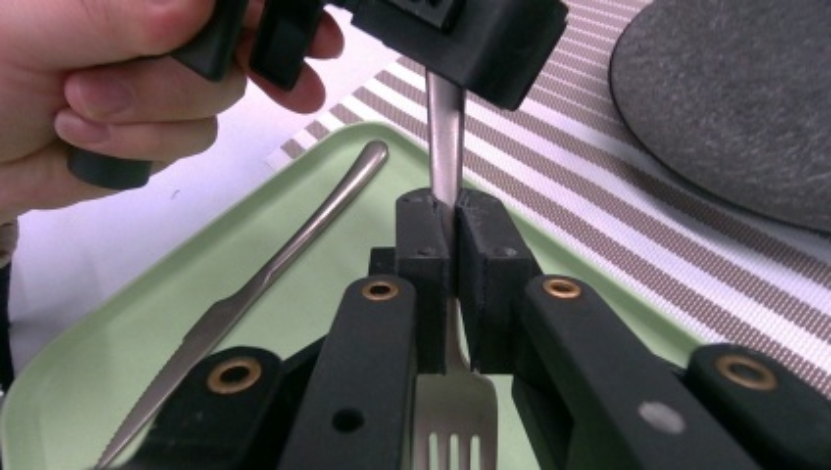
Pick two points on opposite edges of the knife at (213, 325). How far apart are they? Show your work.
True span: about 21.2 cm
Opposite edges: (116, 431), (383, 144)
Apparent span = sqrt((383 - 116)^2 + (431 - 144)^2) = 392 px
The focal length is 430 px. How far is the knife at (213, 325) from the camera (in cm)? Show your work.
Distance = focal length * true span / apparent span = 430 * 21.2 / 392 = 23.3 cm
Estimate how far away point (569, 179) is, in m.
0.235
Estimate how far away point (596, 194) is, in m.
0.226
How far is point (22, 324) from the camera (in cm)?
26.7
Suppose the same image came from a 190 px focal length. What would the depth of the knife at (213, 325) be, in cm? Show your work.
Distance = focal length * true span / apparent span = 190 * 21.2 / 392 = 10.3 cm
